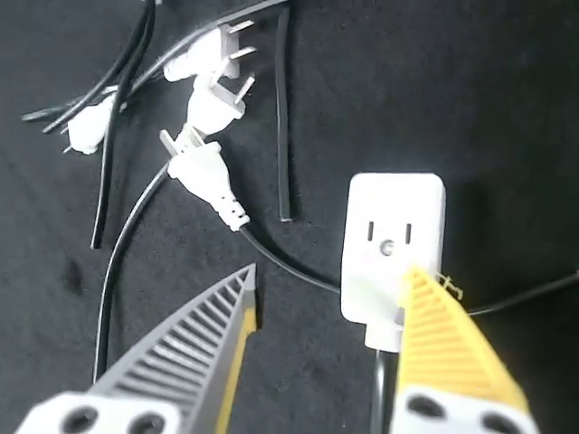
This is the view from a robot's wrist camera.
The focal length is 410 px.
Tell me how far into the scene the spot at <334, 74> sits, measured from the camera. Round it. Depth: 17 centimeters.
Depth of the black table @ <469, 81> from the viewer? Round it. Roughly 15 centimeters.
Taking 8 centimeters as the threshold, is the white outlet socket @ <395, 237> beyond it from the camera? yes
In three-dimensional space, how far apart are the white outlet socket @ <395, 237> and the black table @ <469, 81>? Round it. They're about 6 centimeters apart.
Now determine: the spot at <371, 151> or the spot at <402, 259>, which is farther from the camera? That's the spot at <371, 151>.
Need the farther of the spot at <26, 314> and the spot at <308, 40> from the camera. The spot at <26, 314> is farther.
